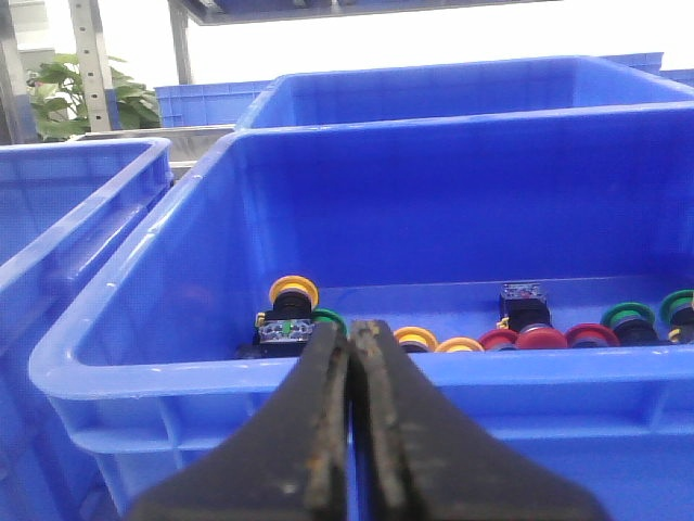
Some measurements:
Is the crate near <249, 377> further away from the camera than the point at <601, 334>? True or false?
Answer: False.
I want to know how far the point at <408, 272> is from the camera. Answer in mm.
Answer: 492 millimeters.
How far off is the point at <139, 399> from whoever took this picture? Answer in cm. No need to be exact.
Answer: 18 centimeters.
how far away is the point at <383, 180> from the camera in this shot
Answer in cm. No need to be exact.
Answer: 45 centimeters.
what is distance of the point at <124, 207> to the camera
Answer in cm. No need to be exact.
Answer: 35 centimeters.
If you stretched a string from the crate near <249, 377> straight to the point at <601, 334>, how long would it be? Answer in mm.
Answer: 299 millimeters.
